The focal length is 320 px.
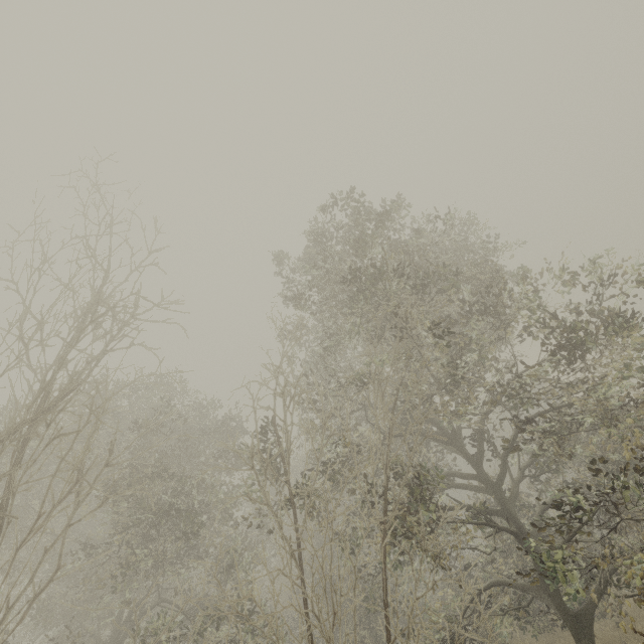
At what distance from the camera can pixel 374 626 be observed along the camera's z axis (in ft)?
44.7

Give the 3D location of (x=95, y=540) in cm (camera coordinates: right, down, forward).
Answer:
(-1029, 992, 1460)

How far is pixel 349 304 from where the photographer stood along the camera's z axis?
962cm

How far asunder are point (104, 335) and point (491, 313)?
985 centimetres

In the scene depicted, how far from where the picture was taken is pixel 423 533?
6098 millimetres

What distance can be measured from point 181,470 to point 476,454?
11.3 meters

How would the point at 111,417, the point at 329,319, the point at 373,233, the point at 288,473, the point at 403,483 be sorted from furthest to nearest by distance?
the point at 111,417
the point at 329,319
the point at 373,233
the point at 288,473
the point at 403,483

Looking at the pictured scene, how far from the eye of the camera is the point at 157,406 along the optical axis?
15.8 meters

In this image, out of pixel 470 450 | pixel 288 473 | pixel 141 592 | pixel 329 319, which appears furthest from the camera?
pixel 470 450

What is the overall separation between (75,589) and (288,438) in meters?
12.4

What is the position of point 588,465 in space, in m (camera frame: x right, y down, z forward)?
(8.11, 4.37, 9.81)

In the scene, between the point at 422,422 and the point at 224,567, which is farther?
the point at 224,567

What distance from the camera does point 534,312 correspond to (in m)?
7.36

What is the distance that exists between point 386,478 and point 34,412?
7380 millimetres

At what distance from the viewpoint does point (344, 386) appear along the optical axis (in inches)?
376

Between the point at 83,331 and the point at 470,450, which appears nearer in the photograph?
the point at 83,331

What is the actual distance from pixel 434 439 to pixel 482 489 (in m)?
1.94

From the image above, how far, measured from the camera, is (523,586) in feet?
28.1

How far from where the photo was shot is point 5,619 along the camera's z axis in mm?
5195

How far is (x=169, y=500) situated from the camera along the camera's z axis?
32.1 ft

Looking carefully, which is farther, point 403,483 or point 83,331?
point 83,331

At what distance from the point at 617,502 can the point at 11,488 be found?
1054 centimetres

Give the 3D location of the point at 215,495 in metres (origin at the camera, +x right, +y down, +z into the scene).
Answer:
(-3.56, 5.82, 10.80)
